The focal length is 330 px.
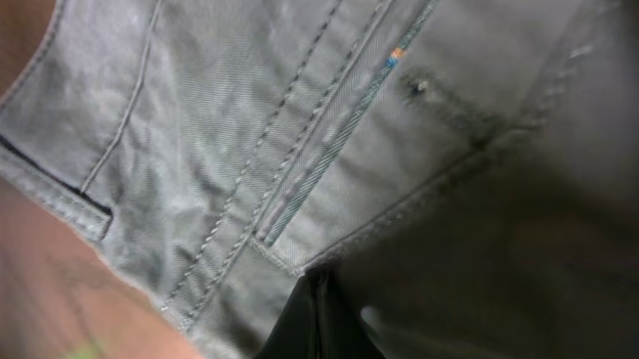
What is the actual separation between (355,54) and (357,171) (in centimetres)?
2.8

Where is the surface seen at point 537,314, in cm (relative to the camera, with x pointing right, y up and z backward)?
(5.0, -3.1, -7.7)

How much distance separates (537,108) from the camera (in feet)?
0.224

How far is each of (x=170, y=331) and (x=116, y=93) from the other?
0.095 m

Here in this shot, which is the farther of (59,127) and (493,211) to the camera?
(59,127)

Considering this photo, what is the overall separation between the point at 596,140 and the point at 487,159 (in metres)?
0.020

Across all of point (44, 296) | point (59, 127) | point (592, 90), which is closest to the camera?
point (592, 90)

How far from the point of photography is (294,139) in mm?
89

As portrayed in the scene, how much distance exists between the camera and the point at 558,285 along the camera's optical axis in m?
0.074

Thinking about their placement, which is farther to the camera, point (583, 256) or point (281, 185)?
point (281, 185)

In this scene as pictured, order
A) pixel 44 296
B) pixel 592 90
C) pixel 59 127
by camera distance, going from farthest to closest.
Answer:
pixel 44 296
pixel 59 127
pixel 592 90

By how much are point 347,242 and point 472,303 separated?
34mm

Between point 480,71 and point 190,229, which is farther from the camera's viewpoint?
point 190,229

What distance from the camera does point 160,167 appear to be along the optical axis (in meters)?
0.106

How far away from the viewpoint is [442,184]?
7.8 cm

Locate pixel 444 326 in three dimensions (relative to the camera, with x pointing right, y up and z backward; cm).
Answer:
(3.2, -3.8, -8.5)

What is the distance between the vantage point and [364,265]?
9.0 cm

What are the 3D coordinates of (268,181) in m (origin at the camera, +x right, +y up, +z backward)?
(-0.014, -0.001, -0.094)

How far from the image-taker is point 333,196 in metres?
0.088

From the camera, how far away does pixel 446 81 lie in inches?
2.89

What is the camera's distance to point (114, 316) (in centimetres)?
14.9

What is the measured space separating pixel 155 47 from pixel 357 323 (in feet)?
0.304

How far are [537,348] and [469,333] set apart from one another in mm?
15
